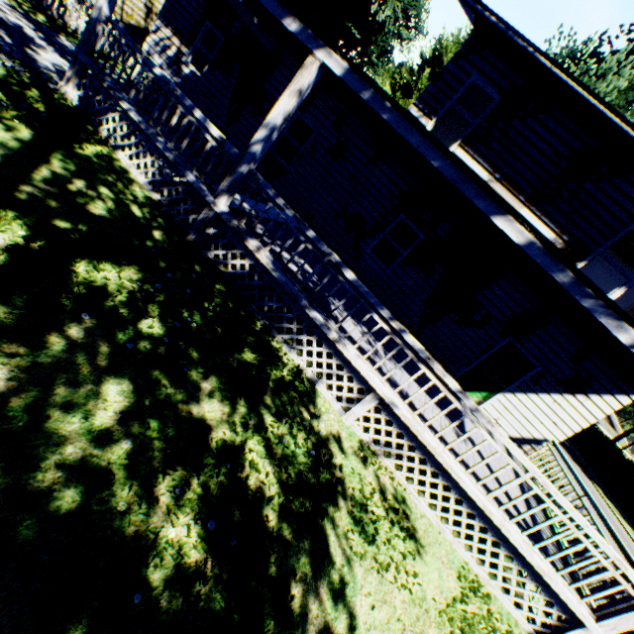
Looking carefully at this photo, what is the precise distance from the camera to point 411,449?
737 centimetres

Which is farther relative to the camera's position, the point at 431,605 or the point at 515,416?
the point at 515,416

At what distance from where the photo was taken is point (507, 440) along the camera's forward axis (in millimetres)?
5238

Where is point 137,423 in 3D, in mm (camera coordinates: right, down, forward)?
(-1911, 1132, 3369)

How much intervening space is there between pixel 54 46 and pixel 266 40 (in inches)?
248

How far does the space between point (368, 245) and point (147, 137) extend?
21.8 ft

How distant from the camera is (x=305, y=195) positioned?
1100cm

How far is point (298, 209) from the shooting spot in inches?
440

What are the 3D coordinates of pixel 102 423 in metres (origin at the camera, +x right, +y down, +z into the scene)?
(-2.12, 1.05, 3.13)

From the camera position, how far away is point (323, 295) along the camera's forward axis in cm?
736

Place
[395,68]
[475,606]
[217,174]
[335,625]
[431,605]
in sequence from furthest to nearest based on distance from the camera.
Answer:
[395,68]
[217,174]
[475,606]
[431,605]
[335,625]

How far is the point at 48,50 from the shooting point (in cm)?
888

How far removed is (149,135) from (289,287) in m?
4.55

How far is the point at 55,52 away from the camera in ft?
30.2

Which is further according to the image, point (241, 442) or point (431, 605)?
point (431, 605)

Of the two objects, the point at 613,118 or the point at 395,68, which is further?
the point at 395,68

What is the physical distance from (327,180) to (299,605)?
1058cm

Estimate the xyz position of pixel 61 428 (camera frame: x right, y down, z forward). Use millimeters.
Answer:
(-2307, 1008, 2867)

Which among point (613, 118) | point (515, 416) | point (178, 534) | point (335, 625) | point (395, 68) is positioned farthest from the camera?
point (395, 68)

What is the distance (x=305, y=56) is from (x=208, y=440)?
30.1 ft

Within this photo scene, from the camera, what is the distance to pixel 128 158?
7.30m

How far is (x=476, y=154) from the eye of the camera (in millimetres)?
9023

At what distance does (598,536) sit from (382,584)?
3655 mm
